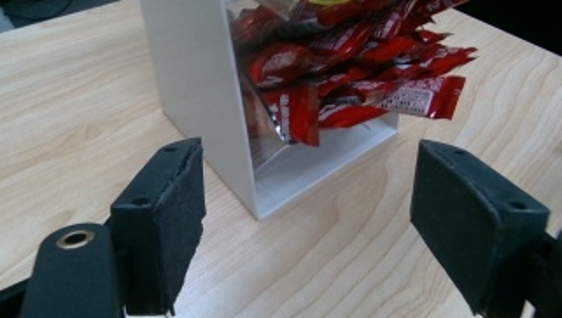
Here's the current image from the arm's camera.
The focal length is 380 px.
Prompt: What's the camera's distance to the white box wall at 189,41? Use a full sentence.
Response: The white box wall at 189,41 lies at roughly 7.7 inches from the camera.

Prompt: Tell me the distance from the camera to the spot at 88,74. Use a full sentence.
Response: From where the picture was taken, the spot at 88,74 is about 12.5 inches away.

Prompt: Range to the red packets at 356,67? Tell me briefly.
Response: The depth of the red packets at 356,67 is 7.3 inches.

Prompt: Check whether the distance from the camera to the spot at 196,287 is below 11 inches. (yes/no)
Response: Yes.

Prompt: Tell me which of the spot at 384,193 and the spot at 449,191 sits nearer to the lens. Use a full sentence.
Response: Looking at the spot at 384,193 and the spot at 449,191, what sits nearer the lens is the spot at 449,191.

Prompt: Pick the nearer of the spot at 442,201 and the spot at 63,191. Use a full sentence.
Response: In this photo, of the spot at 442,201 and the spot at 63,191, the one closer to the camera is the spot at 442,201.

